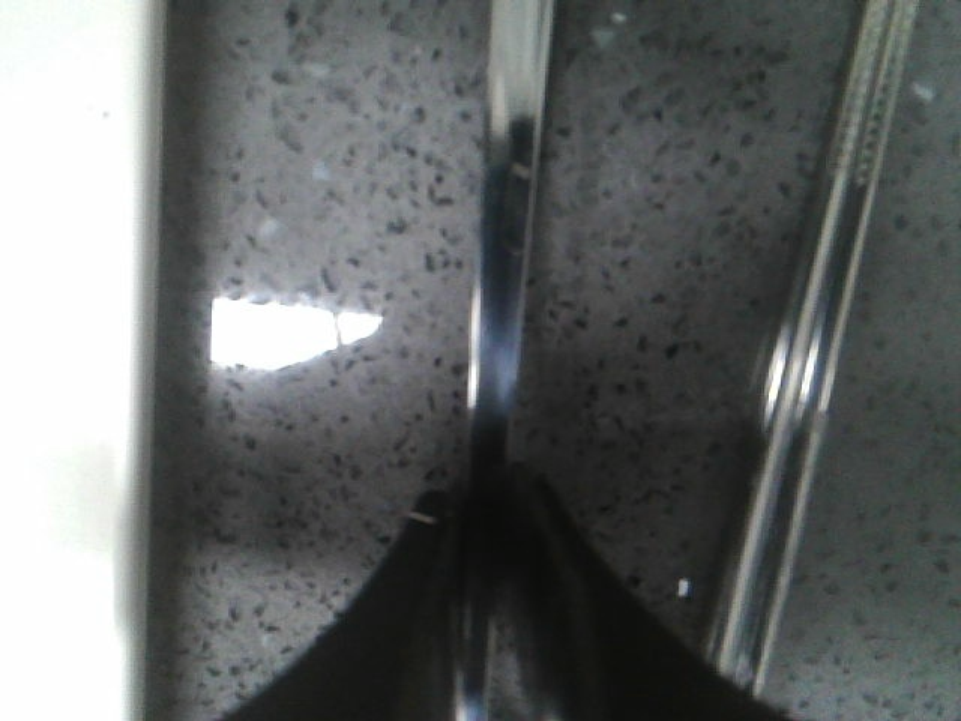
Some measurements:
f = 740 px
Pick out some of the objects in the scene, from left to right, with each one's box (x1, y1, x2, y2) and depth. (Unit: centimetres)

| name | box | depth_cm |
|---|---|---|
| metal rod | [453, 0, 554, 721] | 10.6 |
| metal rod | [709, 0, 919, 694] | 11.9 |

